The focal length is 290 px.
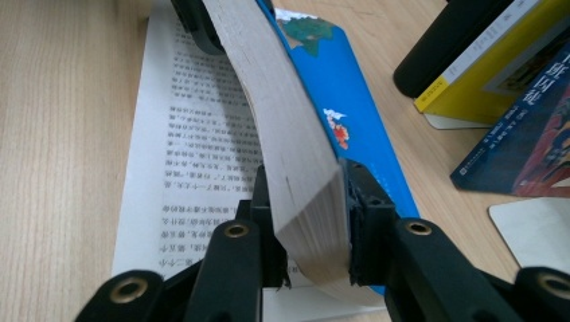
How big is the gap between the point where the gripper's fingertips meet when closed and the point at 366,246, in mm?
39

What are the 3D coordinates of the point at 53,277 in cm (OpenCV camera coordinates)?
(-10.3, 5.2, 13.0)

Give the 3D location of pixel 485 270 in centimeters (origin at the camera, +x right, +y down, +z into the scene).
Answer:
(15.2, 8.1, 21.7)

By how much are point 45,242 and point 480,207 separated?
307mm

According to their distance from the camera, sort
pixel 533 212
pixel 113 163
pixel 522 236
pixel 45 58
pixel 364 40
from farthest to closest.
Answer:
pixel 364 40 > pixel 533 212 > pixel 522 236 > pixel 45 58 > pixel 113 163

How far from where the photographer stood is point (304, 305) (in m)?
0.154

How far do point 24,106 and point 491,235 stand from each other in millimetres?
340

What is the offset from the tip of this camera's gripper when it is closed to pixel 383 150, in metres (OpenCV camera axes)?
(0.060, -0.016, 0.088)

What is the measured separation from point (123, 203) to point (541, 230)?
0.337 metres

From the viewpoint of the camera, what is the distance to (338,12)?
0.353 m

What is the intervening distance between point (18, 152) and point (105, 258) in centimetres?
7.5

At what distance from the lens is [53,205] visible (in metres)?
0.144

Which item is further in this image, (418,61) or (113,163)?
(418,61)

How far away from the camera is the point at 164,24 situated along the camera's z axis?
24.0 centimetres

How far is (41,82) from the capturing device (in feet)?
0.580

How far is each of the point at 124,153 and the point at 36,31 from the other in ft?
0.369

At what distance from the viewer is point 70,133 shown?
0.167 meters

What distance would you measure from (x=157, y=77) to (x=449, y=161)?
0.261 m

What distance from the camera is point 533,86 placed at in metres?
0.202

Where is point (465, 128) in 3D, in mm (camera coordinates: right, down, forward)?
(194, -36, 309)

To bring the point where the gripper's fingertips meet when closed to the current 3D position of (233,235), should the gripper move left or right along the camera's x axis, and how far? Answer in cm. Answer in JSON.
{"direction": "left", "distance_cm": 2.1}

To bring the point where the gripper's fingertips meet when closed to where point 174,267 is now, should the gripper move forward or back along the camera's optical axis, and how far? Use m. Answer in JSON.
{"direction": "forward", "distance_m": 0.031}

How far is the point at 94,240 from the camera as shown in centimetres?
14.3

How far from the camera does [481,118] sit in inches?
12.56

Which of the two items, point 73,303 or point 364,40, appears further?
point 364,40

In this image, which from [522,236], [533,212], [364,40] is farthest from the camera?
[364,40]
